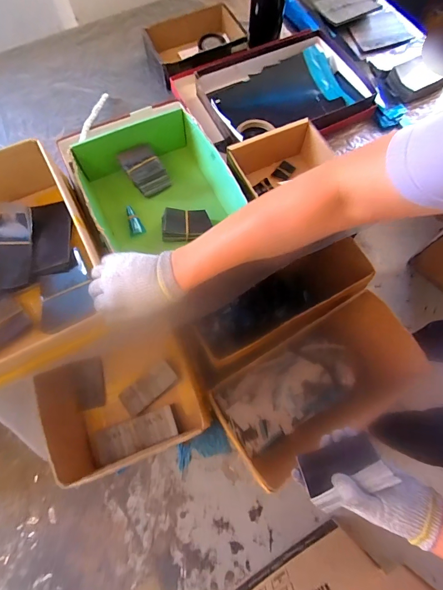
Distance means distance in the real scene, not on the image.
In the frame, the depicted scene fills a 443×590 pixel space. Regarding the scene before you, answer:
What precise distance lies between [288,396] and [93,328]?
2.992 ft

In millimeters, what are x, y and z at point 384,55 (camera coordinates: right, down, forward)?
(413, -607, 827)

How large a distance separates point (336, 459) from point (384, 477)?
6.6cm

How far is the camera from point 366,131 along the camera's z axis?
0.76m

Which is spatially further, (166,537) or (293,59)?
(166,537)

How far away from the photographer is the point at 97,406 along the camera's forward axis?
895mm

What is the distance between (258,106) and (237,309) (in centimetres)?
72.4

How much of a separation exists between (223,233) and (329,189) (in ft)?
0.43

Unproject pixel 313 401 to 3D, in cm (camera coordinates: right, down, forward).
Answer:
(33.5, 39.0, 119.3)

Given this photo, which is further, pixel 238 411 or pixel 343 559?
pixel 238 411

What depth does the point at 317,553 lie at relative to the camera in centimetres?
95.7

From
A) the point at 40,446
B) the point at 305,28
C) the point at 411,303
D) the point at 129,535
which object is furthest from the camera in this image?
the point at 411,303

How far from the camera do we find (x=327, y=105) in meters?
0.75

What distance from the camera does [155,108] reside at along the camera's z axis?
73.3 centimetres

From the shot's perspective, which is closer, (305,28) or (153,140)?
(153,140)

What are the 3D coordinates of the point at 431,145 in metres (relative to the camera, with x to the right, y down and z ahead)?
(0.181, -0.129, 0.283)

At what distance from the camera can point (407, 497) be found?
15.46 inches

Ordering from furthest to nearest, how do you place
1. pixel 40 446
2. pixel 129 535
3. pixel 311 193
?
pixel 129 535 > pixel 40 446 > pixel 311 193

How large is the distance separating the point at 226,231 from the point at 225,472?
1078 mm

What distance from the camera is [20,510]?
116.2cm

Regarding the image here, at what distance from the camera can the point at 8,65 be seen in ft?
2.62

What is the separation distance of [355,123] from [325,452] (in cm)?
71.0

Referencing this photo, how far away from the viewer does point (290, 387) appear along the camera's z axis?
122.0cm
